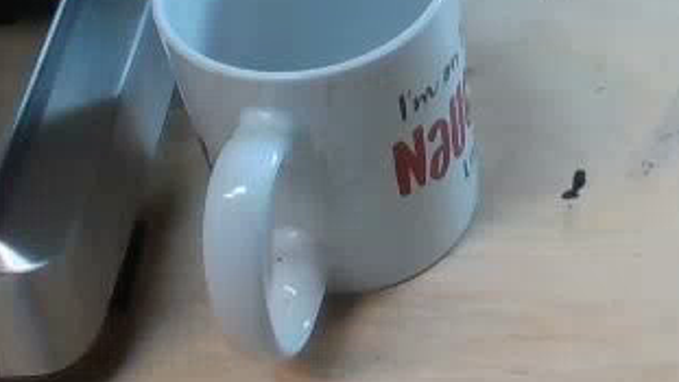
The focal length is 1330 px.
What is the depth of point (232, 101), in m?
0.347
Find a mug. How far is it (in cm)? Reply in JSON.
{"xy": [306, 1], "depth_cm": 41.1}
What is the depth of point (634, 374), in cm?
39.0
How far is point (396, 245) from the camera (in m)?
0.398
